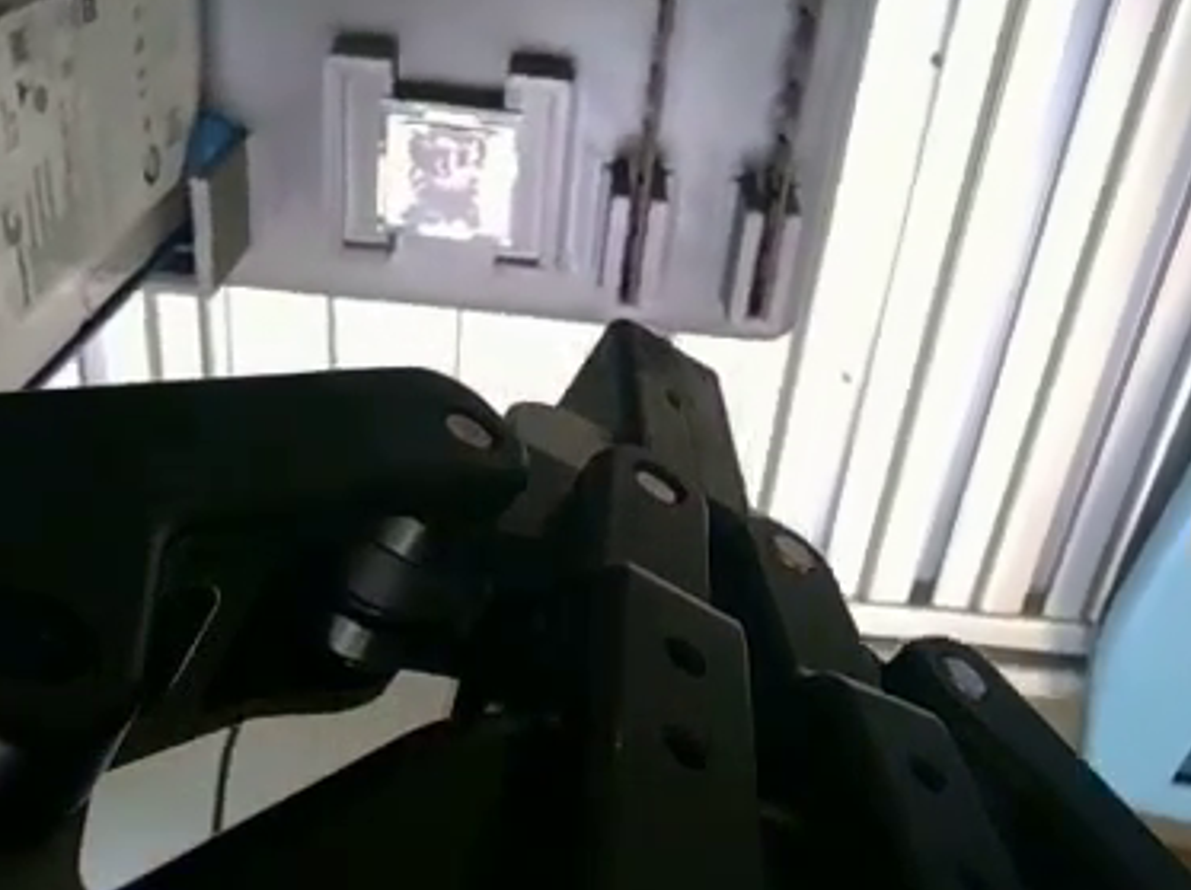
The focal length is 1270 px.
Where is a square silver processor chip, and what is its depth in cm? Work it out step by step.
Pixel: (445, 154)
Edge pixels: (377, 165), (517, 180)
Apparent span = sqrt((517 - 377)^2 + (180 - 165)^2) = 141 px
Physical span: about 3.8 cm
Distance = focal length * physical span / apparent span = 1270 * 3.8 / 141 = 34.2 cm
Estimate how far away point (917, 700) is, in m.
0.111
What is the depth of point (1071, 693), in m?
0.450
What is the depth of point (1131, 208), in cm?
35.9
